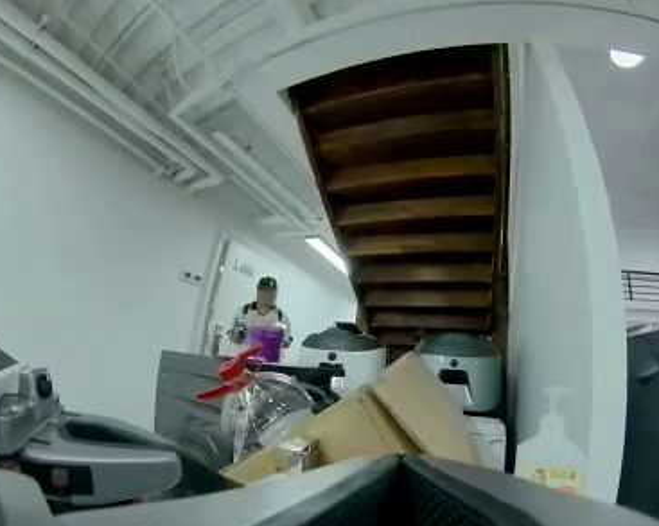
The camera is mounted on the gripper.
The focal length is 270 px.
(1) What's the depth of the surface at (512, 327) in this frame (m)? Number only.
Solution: 1.77
(2) How far back from the lens is the surface at (401, 248) (m)? Number only.
Solution: 2.05
(3) checking depth order, the surface at (464, 113) or the surface at (622, 142) nearer the camera?
Solution: surface at (464, 113)
